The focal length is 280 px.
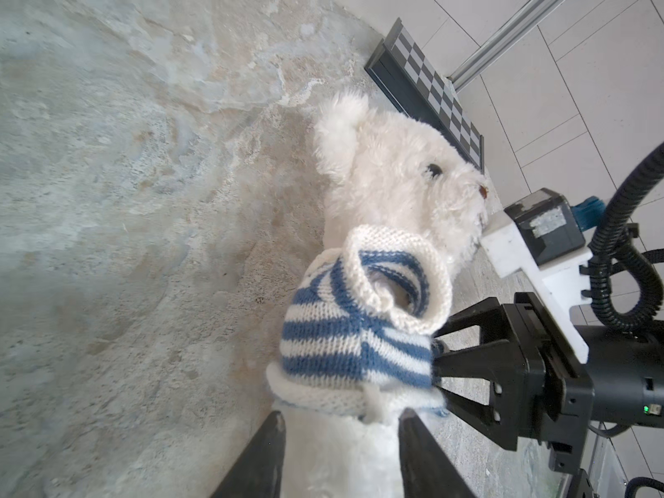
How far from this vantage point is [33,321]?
13.0 cm

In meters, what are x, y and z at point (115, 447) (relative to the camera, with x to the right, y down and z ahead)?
(-0.102, 0.088, 0.129)

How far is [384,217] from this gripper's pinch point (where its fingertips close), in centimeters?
9.8

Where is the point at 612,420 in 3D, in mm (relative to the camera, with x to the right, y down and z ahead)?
(170, 97, 157)

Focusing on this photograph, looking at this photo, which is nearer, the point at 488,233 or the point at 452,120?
the point at 488,233

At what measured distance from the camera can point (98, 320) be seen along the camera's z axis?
0.143m

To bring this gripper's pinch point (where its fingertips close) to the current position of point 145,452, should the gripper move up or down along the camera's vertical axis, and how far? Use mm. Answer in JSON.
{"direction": "down", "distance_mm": 37}

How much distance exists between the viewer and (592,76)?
1.738 feet

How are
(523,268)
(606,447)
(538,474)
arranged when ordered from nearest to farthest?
(523,268)
(538,474)
(606,447)

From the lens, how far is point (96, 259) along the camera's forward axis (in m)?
0.152

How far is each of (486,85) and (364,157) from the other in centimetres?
67.7

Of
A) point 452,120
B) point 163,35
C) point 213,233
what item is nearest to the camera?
point 213,233

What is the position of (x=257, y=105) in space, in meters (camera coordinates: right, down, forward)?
(-0.067, -0.121, 0.262)

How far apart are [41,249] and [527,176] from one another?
2.500ft

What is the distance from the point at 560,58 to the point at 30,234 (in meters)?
0.815

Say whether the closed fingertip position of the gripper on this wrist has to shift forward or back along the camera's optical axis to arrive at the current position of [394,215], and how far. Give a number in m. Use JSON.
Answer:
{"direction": "forward", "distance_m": 0.063}

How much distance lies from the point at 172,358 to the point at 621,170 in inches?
29.21

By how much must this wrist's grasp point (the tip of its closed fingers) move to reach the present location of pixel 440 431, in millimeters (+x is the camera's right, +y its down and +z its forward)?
(102, 109, 164)

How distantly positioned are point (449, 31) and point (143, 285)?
70.0cm

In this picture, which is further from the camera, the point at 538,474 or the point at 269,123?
the point at 538,474

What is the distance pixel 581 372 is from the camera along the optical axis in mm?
142

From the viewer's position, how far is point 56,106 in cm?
16.8

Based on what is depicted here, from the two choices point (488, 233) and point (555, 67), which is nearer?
point (488, 233)

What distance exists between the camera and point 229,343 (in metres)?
0.175

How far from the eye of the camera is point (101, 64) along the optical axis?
0.192 meters

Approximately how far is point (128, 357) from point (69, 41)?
0.614 ft

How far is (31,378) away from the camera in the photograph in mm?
123
